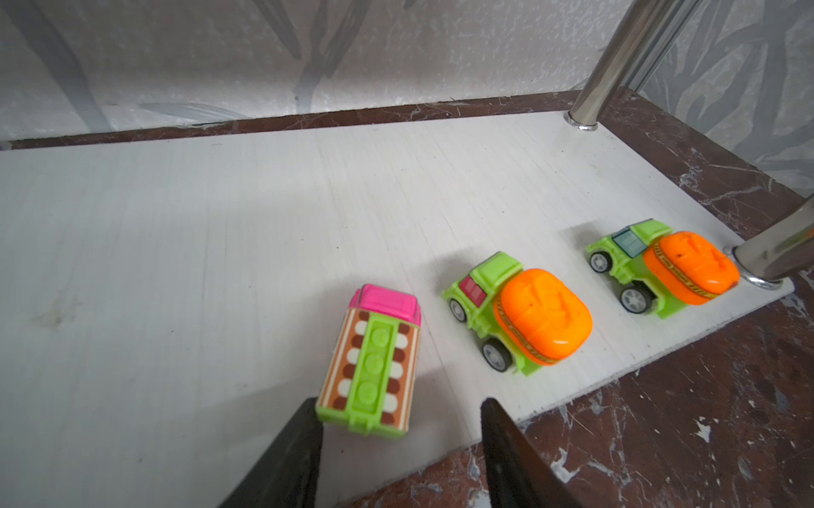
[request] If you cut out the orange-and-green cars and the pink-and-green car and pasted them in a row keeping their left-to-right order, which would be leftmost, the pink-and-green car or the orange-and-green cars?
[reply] the pink-and-green car
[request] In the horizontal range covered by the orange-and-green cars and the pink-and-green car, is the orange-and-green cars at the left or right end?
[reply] right
